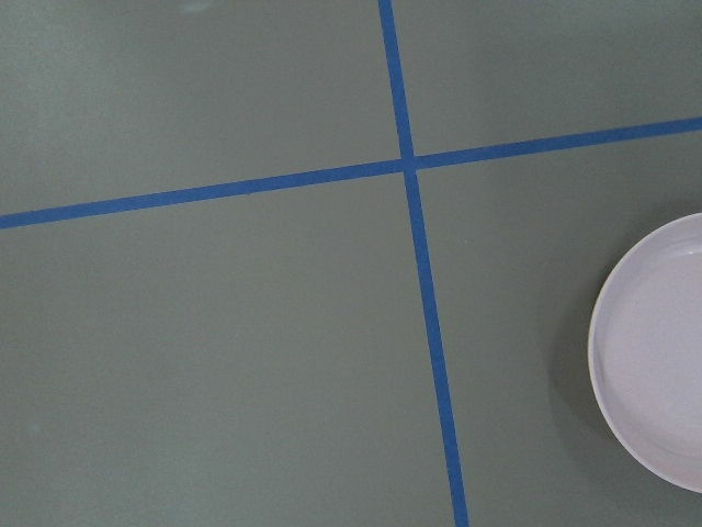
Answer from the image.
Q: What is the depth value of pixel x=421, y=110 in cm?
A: It's about 38.6 centimeters away.
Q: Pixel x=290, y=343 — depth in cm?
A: Approximately 38.0 centimeters.
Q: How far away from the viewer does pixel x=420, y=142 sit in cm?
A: It's roughly 38.6 centimeters from the lens.
